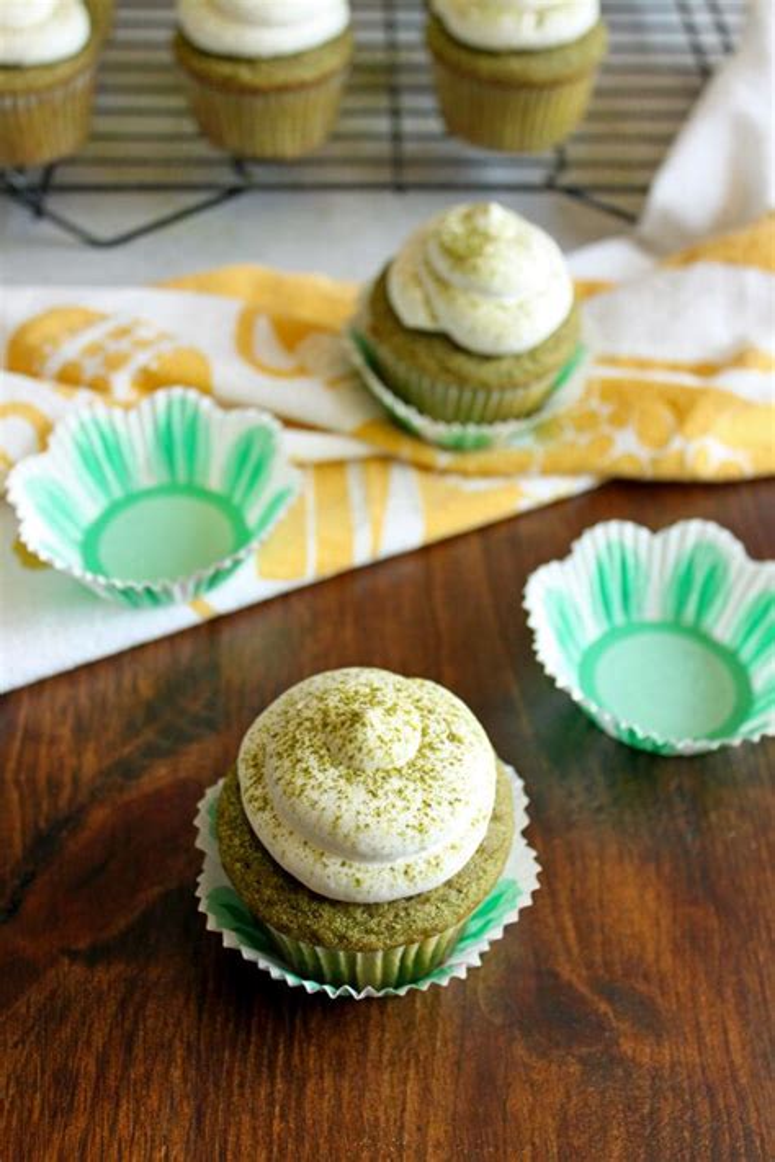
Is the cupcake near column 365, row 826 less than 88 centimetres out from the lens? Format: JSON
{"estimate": true}
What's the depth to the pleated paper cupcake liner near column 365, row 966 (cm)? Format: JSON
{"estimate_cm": 51.1}
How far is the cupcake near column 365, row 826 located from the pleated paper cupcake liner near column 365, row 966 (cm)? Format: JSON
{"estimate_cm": 4.3}
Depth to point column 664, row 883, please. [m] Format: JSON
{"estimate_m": 0.561}
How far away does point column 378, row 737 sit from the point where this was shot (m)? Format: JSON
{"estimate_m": 0.497}
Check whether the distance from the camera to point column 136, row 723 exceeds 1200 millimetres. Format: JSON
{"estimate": false}
